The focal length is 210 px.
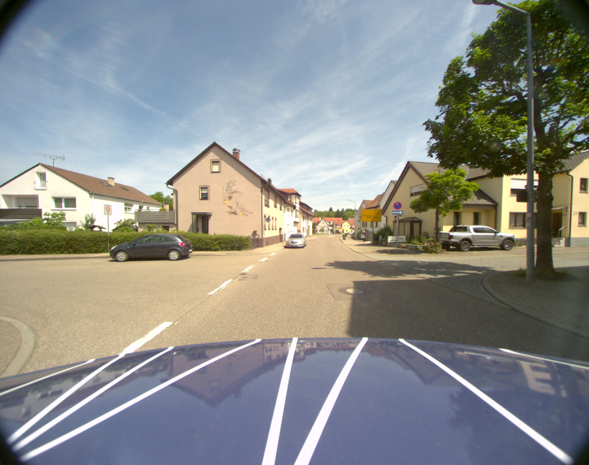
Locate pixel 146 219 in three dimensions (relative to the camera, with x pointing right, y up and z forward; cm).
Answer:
(-1421, 144, 1974)

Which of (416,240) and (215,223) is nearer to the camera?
(416,240)

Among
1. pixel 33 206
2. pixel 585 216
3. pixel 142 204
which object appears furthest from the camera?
pixel 142 204

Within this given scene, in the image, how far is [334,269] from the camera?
8.29 meters

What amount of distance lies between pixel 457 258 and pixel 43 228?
2773 centimetres

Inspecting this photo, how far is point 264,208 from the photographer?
20.1 metres

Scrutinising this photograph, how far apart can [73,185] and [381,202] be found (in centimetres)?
4282

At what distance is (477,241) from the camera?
48.4 feet

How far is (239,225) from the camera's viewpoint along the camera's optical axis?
18968mm

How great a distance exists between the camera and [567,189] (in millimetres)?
16312

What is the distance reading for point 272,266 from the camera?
10.2 m

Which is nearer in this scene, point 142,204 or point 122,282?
point 122,282

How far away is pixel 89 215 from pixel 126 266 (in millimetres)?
18306

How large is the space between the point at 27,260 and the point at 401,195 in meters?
28.9

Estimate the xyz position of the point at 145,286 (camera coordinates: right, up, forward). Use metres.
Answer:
(-4.74, -1.64, 6.54)

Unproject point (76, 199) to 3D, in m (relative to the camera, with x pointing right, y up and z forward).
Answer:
(-23.26, 3.77, 21.92)

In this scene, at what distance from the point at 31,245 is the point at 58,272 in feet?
24.0

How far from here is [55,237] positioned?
41.9 ft

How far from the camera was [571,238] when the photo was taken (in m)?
16.5

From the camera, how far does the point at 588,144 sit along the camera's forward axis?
6.98 metres

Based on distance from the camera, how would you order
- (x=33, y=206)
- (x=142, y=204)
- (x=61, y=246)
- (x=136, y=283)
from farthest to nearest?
(x=142, y=204) > (x=33, y=206) > (x=61, y=246) > (x=136, y=283)

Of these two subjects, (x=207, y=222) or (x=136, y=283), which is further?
(x=207, y=222)

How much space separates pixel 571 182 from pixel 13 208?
52506 millimetres
